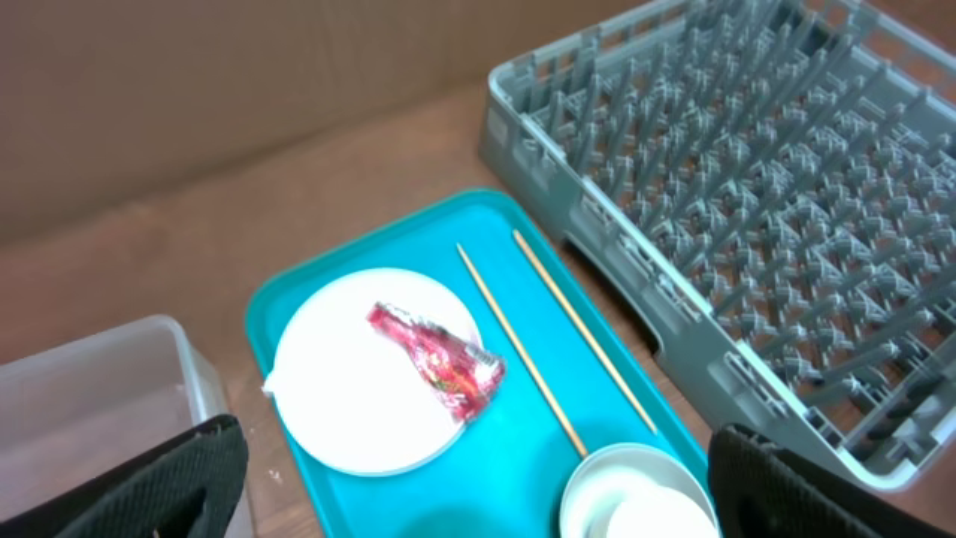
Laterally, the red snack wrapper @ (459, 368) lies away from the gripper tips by 0.7 inches left.
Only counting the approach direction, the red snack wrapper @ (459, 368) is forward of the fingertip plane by 10.9 inches.
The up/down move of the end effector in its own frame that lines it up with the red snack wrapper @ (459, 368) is 7.7 inches down.
